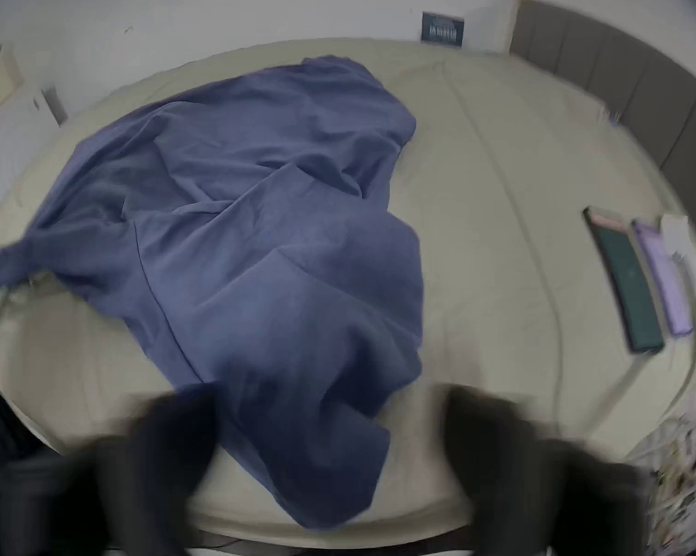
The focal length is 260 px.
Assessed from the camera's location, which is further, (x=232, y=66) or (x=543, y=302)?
(x=232, y=66)

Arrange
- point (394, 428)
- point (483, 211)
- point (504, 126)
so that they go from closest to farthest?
point (394, 428) → point (483, 211) → point (504, 126)

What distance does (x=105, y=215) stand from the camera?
0.186 metres

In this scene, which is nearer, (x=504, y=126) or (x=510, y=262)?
(x=510, y=262)

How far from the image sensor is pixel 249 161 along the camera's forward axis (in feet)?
0.725

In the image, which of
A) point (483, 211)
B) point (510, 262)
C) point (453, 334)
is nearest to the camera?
point (453, 334)

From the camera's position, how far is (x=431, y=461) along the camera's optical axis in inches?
4.53

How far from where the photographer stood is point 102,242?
0.170 meters

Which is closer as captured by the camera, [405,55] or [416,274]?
[416,274]

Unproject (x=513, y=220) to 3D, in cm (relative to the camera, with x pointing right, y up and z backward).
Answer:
(14.5, 4.9, -19.6)

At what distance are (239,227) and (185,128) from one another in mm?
195

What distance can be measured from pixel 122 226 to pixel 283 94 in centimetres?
23.6

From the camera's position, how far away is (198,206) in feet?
0.624

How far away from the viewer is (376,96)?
0.258 metres

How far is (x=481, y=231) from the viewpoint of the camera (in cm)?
18.8

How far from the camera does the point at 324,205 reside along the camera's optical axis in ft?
0.620

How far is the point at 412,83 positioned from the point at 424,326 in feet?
1.281

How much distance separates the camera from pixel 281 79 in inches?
10.79

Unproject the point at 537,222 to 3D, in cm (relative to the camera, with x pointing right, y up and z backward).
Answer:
(17.2, 4.9, -19.6)

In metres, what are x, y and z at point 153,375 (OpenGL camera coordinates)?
(-0.124, -0.064, -0.129)

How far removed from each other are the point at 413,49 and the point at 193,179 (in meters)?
0.679

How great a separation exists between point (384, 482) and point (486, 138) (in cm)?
34.7
